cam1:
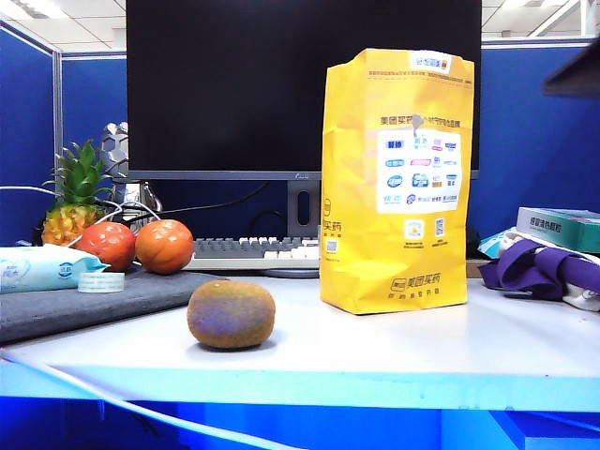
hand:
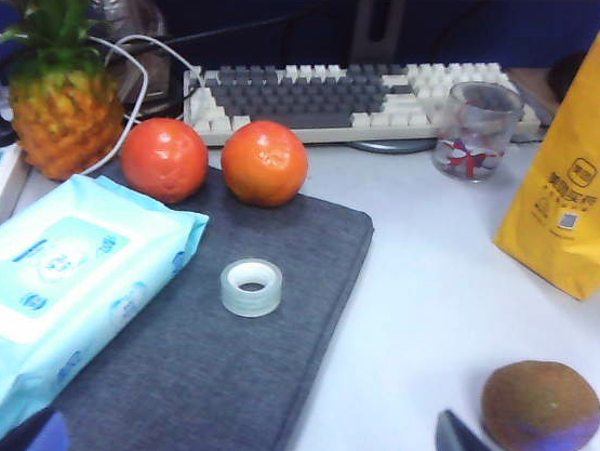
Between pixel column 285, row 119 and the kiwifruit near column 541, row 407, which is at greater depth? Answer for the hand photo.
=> pixel column 285, row 119
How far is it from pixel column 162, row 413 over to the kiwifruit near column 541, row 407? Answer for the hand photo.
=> approx. 0.223 m
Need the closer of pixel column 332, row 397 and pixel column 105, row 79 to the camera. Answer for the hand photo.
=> pixel column 332, row 397
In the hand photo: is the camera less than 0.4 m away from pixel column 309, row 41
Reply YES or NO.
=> NO
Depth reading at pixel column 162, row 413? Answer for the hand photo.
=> approx. 0.295 m
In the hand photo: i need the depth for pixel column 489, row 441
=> approx. 0.324 m
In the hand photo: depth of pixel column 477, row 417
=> approx. 0.336 m
